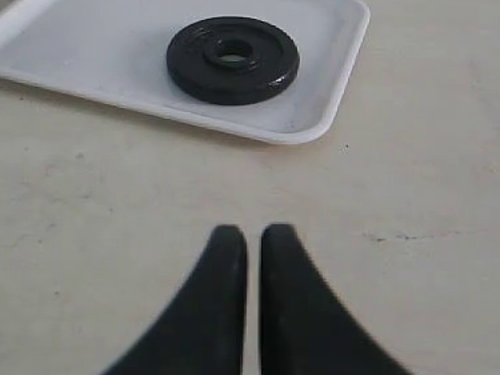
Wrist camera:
1. If the goal is to get the white tray at pixel (86,35) farther from the photo's vertical midline, should I tap its left or right side?
right
2. Would the white tray at pixel (86,35) sit on the right once the photo is rotated through 180 degrees?
yes
